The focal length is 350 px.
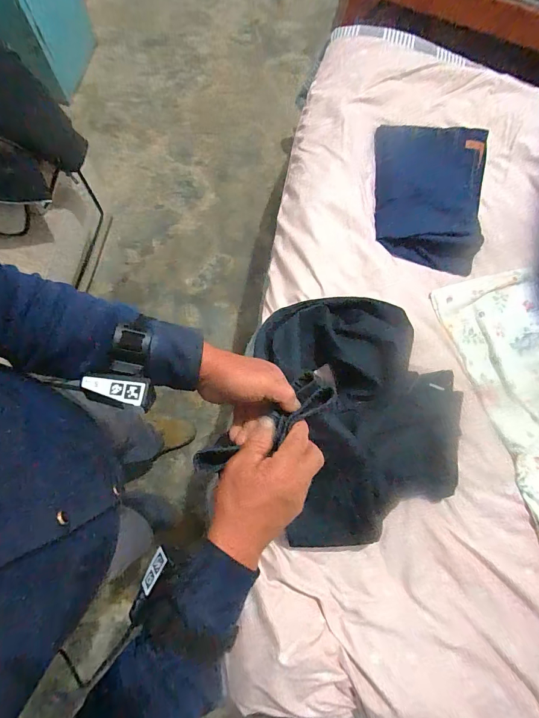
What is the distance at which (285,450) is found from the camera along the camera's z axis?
355 millimetres

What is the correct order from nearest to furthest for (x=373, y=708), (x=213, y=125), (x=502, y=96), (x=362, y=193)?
(x=373, y=708) → (x=362, y=193) → (x=502, y=96) → (x=213, y=125)

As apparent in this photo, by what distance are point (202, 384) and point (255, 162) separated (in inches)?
61.61

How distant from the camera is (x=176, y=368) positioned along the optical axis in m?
0.377

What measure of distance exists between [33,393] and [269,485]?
26.3cm

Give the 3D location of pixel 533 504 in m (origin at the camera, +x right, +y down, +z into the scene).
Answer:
(0.610, 0.337, 0.809)

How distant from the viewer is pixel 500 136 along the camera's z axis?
102.4 centimetres

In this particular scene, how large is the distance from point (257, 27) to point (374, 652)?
267.0 centimetres

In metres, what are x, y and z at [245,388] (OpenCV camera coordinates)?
(-0.026, 0.031, 0.371)

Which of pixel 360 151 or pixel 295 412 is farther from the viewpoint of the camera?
pixel 360 151

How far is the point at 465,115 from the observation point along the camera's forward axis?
3.336ft

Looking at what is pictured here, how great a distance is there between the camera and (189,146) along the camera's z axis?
5.415ft

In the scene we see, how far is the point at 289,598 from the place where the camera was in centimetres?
68.4

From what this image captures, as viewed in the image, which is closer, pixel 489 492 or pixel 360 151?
pixel 489 492

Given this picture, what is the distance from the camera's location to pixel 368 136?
37.38 inches

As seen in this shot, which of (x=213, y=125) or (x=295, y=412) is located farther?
(x=213, y=125)

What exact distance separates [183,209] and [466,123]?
1.086 m

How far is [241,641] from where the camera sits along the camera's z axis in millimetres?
673

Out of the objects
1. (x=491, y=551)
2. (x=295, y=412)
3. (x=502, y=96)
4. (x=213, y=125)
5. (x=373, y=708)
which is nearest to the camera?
(x=295, y=412)

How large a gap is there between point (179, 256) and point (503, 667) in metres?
1.567

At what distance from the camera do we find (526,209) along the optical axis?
1.005 metres

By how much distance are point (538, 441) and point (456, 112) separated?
93.7 cm

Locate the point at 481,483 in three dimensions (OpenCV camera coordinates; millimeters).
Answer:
(494, 290, 815)
